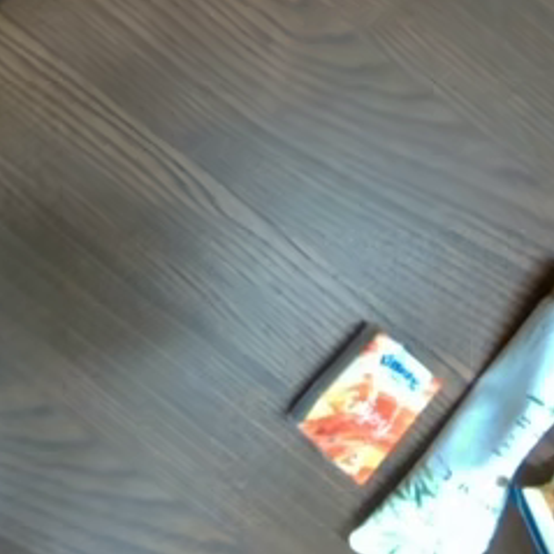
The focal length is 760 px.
the small orange tissue pack grasp width (millimetres) = 73
the small orange tissue pack camera depth (millimetres) = 423
